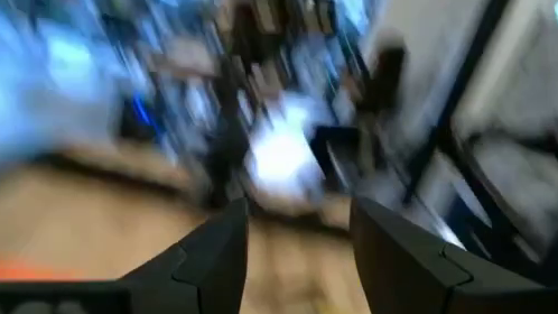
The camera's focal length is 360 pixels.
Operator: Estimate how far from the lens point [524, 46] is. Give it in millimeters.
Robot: 1409 millimeters
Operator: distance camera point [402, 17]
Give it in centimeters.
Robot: 156.1 centimeters
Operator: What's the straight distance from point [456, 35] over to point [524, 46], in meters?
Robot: 0.249 meters
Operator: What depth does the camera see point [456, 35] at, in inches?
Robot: 58.2 inches
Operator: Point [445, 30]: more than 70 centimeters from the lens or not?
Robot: yes
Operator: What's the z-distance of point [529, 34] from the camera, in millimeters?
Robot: 1395 millimeters
